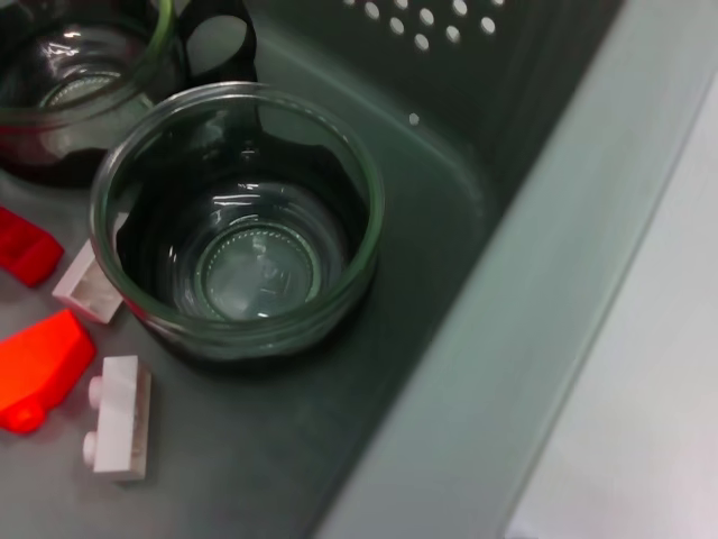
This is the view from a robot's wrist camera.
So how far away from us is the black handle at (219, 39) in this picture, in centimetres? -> The black handle at (219, 39) sits about 22.7 cm away.
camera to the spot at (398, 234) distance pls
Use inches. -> About 9.0 in from the camera.
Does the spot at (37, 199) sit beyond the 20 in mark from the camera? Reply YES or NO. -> NO.
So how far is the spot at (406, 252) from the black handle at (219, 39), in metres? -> Around 0.093 m.
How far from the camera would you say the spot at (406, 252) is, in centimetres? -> It's roughly 22.5 cm from the lens.
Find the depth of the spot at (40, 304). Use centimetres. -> Around 21.3 cm.
